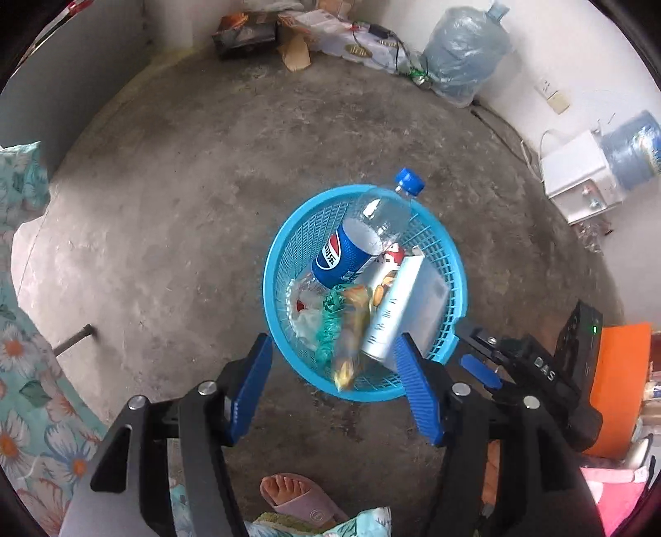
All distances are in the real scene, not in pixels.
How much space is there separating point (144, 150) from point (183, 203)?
20.9 centimetres

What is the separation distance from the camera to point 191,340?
0.401m

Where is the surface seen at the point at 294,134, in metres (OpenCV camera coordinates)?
(-0.083, -0.328, 0.510)

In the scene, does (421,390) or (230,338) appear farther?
(230,338)

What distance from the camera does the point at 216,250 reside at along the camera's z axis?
1.431 ft

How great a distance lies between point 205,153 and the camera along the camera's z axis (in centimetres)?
45.7

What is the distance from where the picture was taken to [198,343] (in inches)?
15.89

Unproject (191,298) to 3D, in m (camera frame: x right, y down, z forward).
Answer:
(-0.253, 0.037, 0.413)

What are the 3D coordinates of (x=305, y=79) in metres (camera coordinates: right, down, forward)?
(-0.070, -0.556, 0.550)

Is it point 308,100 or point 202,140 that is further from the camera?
point 308,100

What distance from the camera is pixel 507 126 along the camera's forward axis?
2.535 ft

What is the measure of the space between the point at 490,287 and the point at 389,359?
46.6 cm

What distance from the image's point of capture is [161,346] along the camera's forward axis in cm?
38.3

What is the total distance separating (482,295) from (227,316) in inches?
22.99

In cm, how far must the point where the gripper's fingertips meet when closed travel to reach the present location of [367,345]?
16.3

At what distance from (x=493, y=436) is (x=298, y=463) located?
48.0cm

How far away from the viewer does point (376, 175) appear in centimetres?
53.9

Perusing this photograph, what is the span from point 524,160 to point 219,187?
111.7 cm

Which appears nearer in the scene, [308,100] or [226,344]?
[226,344]

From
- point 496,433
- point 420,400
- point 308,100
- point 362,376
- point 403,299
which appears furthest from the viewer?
point 308,100

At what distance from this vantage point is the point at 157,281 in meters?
0.400

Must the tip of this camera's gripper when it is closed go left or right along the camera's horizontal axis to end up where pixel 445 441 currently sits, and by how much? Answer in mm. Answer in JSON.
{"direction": "right", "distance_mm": 37}

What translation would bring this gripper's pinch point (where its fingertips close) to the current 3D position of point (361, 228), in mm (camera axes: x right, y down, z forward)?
(34, -90, 148)

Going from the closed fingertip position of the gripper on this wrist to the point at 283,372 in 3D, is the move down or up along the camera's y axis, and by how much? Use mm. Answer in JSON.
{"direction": "down", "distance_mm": 135}

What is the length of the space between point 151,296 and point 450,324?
1.656ft

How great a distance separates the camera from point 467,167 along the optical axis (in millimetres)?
626

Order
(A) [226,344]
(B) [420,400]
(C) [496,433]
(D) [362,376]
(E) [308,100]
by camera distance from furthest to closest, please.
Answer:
(E) [308,100] → (A) [226,344] → (D) [362,376] → (B) [420,400] → (C) [496,433]
